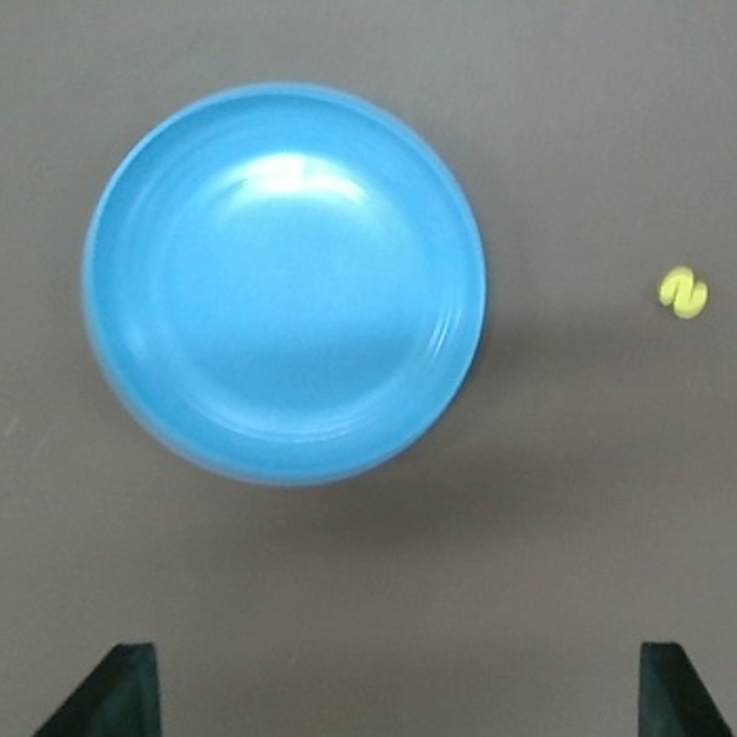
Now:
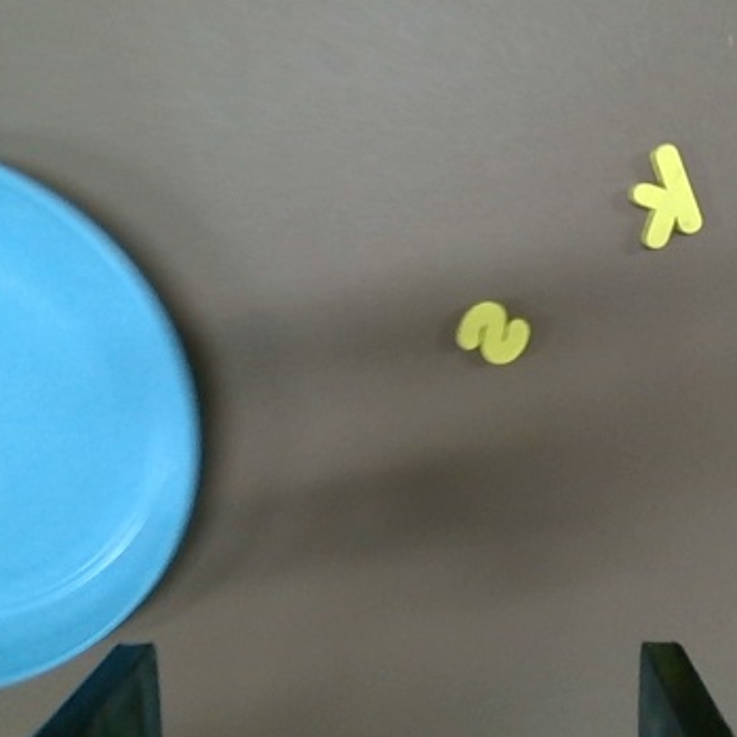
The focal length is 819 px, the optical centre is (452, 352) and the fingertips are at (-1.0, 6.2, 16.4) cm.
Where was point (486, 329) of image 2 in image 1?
[679, 286]
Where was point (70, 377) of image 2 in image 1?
[394, 269]
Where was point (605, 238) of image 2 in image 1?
out of view
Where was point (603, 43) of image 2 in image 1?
out of view
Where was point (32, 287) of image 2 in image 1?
[386, 206]
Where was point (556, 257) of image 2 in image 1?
[734, 249]
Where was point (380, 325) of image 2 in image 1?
[608, 274]
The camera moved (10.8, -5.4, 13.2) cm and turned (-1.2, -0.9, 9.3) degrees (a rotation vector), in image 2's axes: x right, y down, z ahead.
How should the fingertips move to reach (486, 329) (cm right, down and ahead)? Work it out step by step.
In image 1: (679, 286)
Lens distortion: small
Corrected for the turn = (679, 286) rotated by (1.2, 0.9, -9.3) degrees = (678, 231)
Parallax in x = 678 − 486 = 192 px
Pixels from centre = 678 − 452 = 226 px
Depth = (focal length × move right − pixels from centre × move ahead) / parallax = (819 × 10.8 − 226 × 13.2) / 192 = (8845.2 − 2983.2) / 192 = 5862 / 192 = 30.5 cm
Right of the camera = (x − centre x) × depth / focal length = (486 − 452) × 30.5 / 819 = 1.3 cm
Down from the camera = (y − centre y) × depth / focal length = (329 − 352) × 30.5 / 819 = -0.9 cm
Offset = (right, down, depth) − fingertips = (1.3, -0.9, 30.5) − (-1.0, 6.2, 16.4) = (2.3, -7.1, 14.1) cm
If I closed now, would that point be between the fingertips? no
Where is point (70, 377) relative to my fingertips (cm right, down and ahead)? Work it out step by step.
In image 1: (394, 269)
Lens distortion: small
Corrected for the turn = (394, 269) rotated by (1.2, 0.9, -9.3) degrees = (393, 261)
Parallax in x = 393 − 70 = 323 px
Pixels from centre = 393 − 452 = -59 px
Depth = (focal length × move right − pixels from centre × move ahead) / parallax = (819 × 10.8 − (-59) × 13.2) / 323 = (8845.2 − (-778.8)) / 323 = 9624 / 323 = 29.8 cm
Right of the camera = (x − centre x) × depth / focal length = (70 − 452) × 29.8 / 819 = -13.9 cm
Down from the camera = (y − centre y) × depth / focal length = (377 − 352) × 29.8 / 819 = 0.9 cm
Offset = (right, down, depth) − fingertips = (-13.9, 0.9, 29.8) − (-1.0, 6.2, 16.4) = (-12.9, -5.3, 13.4) cm
If I closed now, would that point be between the fingertips? no
